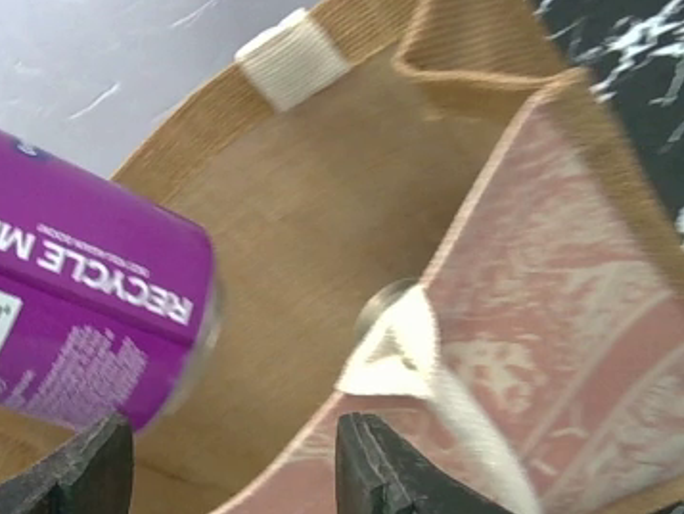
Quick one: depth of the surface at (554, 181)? Roughly 24.0 cm from the viewpoint.
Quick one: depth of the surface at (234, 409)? Roughly 46.7 cm from the viewpoint.
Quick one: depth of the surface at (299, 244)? Roughly 41.5 cm from the viewpoint.
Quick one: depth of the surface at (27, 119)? Roughly 69.6 cm from the viewpoint.
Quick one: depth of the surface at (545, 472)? Roughly 31.0 cm from the viewpoint.
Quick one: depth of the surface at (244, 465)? Roughly 48.9 cm from the viewpoint.
